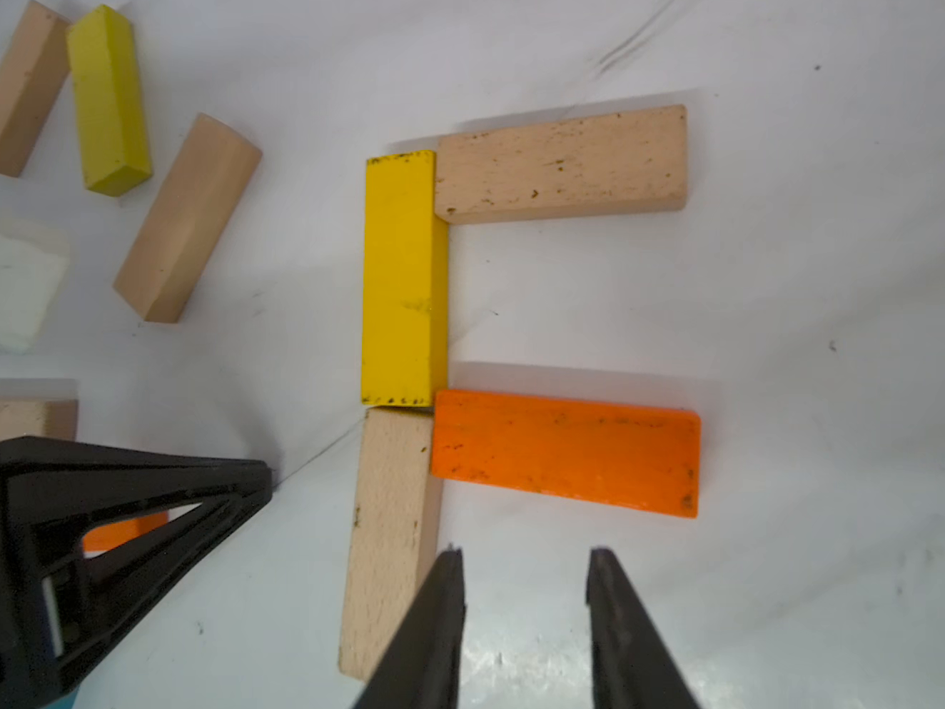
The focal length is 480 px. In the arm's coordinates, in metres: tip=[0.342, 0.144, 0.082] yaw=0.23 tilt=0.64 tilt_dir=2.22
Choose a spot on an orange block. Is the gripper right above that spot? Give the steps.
Orange block: pixel (582, 450)
Where the gripper would land: (579, 502)
Error right in the image ≈ 0.001 m
Error up in the image ≈ 0.015 m
Image right, in the arm's axes = (cos(yaw), sin(yaw)) = (cos(0.23), sin(0.23)) = (0.974, 0.228)
Image up, in the arm's axes = (-sin(yaw), cos(yaw)) = (-0.228, 0.974)
Move = error right * image right + error up * image up = 0.001 * (0.974, 0.228) + 0.015 * (-0.228, 0.974) = (-0.002, 0.015) m
Goal = tip + move = (0.342, 0.144) + (-0.002, 0.015) = (0.340, 0.159) m
Length of the move = sqrt((-0.002)^2 + 0.015^2) = 0.015 m
Lined up (within 0.02 m)? 0.015 < 0.02, so yes
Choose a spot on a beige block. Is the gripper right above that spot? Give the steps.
Beige block: pixel (602, 164)
Where the gripper would land: (579, 502)
Error right in the image ≈ 0.009 m
Error up in the image ≈ 0.102 m
Image right, in the arm's axes = (cos(yaw), sin(yaw)) = (cos(0.23), sin(0.23)) = (0.974, 0.228)
Image up, in the arm's axes = (-sin(yaw), cos(yaw)) = (-0.228, 0.974)
Move = error right * image right + error up * image up = 0.009 * (0.974, 0.228) + 0.102 * (-0.228, 0.974) = (-0.014, 0.101) m
Goal = tip + move = (0.342, 0.144) + (-0.014, 0.101) = (0.328, 0.245) m
Length of the move = sqrt((-0.014)^2 + 0.101^2) = 0.102 m
Lined up (within 0.02 m)? 0.102 >= 0.02, so no
